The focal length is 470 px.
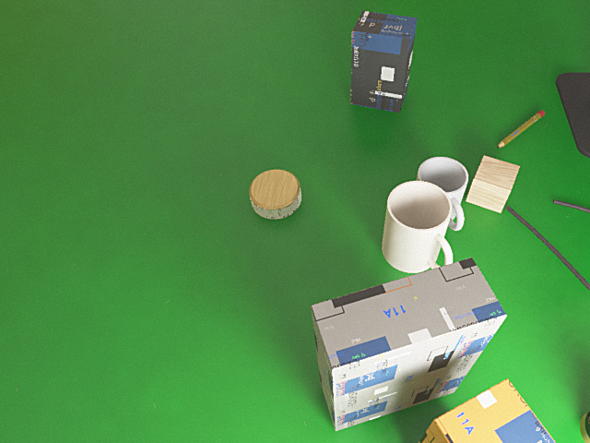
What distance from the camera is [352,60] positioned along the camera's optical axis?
2.744 feet

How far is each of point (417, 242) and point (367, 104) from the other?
1.232 ft

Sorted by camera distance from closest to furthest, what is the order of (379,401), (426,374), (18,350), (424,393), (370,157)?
(426,374), (379,401), (424,393), (18,350), (370,157)

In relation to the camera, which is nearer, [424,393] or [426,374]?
[426,374]

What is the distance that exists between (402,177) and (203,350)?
42.9cm

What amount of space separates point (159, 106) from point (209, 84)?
0.12 metres

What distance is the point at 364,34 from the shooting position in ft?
2.58

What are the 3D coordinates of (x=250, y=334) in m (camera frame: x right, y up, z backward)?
(-0.063, -0.159, -0.661)

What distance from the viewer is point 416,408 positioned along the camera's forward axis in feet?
1.92

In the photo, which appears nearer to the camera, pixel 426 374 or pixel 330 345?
pixel 330 345

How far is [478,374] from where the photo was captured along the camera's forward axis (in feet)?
1.98

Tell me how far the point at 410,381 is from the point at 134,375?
1.231 feet

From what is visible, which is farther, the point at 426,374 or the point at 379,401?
the point at 379,401

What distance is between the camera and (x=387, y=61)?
812mm

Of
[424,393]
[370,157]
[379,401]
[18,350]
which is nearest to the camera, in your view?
[379,401]

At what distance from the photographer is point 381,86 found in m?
0.86

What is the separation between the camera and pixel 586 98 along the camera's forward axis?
86.1cm

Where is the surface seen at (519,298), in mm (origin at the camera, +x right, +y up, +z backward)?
(315, -108, -659)

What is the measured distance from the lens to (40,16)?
1209mm

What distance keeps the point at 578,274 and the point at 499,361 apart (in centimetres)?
18.1

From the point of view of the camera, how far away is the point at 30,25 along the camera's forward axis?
1186mm

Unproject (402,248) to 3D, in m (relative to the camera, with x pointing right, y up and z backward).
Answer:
(0.149, -0.038, -0.652)

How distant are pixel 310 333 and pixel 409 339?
0.28m
